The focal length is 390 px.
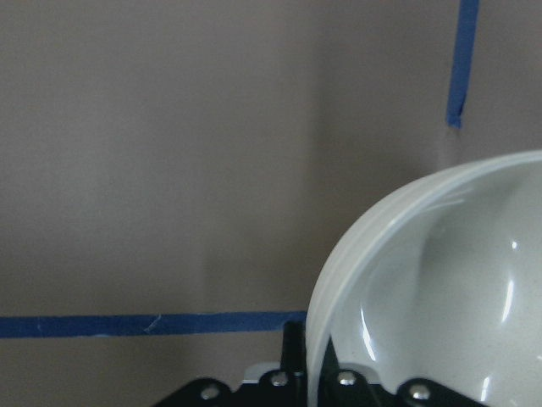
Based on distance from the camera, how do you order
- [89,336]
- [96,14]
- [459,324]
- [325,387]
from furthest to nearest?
[459,324] > [89,336] > [96,14] > [325,387]

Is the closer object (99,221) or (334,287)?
(334,287)

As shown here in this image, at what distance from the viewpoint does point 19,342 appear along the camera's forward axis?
171mm

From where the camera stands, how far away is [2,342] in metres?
0.170

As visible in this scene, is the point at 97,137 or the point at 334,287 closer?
the point at 334,287

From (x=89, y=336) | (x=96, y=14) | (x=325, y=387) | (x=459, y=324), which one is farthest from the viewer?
(x=459, y=324)

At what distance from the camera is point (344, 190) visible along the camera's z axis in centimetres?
18.6

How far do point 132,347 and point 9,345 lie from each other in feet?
0.170

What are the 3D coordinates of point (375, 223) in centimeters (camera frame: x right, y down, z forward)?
(3.4, 0.6, 13.0)

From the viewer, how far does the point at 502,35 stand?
0.616 feet

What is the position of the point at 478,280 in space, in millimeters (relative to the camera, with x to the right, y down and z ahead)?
(103, 38, 197)

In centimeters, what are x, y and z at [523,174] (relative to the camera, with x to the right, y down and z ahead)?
(9.8, -1.2, 15.3)

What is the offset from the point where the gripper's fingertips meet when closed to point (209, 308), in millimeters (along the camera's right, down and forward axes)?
(-42, -9, 24)

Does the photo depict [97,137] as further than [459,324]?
No

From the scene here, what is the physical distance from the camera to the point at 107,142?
16.5 cm

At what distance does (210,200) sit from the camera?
0.577 feet

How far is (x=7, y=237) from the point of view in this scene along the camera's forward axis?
16.4 centimetres

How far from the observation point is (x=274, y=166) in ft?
0.585

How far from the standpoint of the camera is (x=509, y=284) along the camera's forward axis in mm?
192

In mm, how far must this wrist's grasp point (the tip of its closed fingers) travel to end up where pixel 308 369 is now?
35

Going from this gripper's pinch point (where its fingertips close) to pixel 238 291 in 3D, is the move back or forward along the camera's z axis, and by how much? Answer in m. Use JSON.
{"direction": "forward", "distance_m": 0.025}

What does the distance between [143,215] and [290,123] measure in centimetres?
7.7

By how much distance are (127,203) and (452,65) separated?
0.533ft

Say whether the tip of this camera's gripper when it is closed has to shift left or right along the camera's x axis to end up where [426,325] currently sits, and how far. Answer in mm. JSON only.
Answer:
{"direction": "right", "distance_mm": 66}

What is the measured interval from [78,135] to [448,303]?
19.2cm

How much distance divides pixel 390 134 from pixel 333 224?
0.050m

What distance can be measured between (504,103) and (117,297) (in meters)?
0.206
